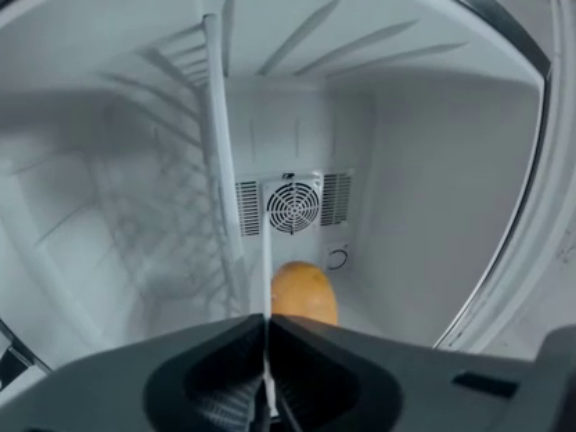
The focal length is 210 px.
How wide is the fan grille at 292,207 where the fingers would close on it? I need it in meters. Somewhere near 0.077 meters.
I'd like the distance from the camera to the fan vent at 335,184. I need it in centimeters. 30.3 centimeters.
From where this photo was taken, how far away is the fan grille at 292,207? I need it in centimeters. Estimated at 29.7 centimeters.
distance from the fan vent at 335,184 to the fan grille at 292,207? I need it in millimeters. I get 74 millimeters.
